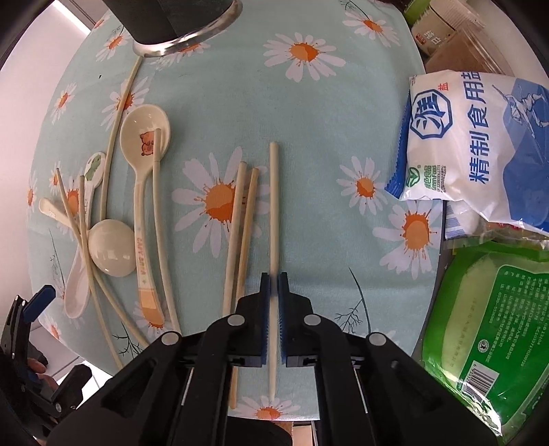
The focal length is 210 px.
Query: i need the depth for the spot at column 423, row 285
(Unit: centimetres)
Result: 12.8 centimeters
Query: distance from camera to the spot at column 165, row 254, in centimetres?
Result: 13.0 centimeters
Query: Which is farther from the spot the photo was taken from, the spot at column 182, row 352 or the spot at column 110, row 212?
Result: the spot at column 110, row 212
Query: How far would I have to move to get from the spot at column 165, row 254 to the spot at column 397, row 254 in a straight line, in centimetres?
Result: 16.0 centimeters
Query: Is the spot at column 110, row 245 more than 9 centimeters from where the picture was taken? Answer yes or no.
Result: yes
